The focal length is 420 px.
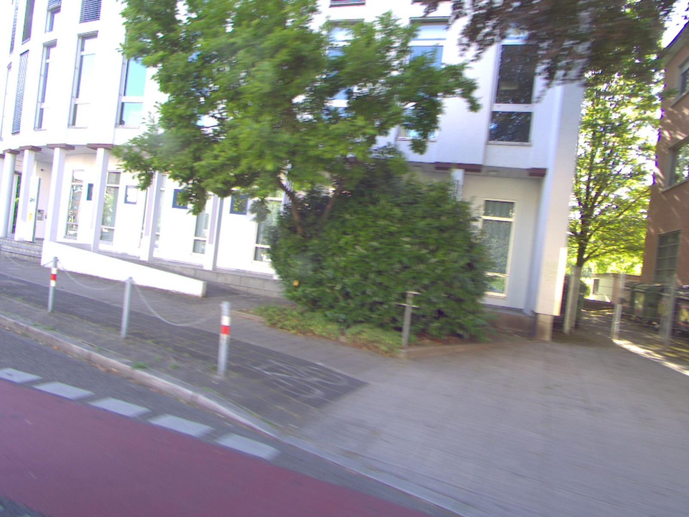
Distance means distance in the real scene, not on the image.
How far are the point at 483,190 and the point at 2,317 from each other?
11.3 m

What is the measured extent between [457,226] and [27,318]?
7101mm

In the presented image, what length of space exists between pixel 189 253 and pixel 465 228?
1076 centimetres

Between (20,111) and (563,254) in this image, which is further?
(20,111)

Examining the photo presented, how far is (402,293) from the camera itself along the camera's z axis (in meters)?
7.04

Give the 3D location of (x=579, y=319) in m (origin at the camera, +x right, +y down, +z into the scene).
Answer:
(6.74, 1.69, 12.00)

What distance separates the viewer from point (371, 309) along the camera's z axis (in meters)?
7.83

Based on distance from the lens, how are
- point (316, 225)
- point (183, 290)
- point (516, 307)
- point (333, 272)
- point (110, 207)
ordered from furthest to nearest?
1. point (110, 207)
2. point (516, 307)
3. point (183, 290)
4. point (316, 225)
5. point (333, 272)

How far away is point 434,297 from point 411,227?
1.21 m

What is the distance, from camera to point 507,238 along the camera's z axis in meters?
12.3

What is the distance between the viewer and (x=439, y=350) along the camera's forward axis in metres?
7.41

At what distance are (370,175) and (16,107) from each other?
58.3 ft

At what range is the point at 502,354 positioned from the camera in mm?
7809

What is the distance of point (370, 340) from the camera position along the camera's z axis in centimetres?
718

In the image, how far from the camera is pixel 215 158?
7095mm

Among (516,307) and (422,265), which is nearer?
(422,265)

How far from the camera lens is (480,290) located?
7.53m

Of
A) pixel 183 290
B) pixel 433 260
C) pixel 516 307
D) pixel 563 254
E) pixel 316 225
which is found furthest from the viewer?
pixel 516 307

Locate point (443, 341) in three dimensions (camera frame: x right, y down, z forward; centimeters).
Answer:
(191, 152, 809)

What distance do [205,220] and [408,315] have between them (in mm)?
10261

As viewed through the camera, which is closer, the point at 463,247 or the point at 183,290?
the point at 463,247

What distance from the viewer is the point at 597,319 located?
15.1 m

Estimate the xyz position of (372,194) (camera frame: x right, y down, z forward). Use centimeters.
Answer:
(51, -110, 763)
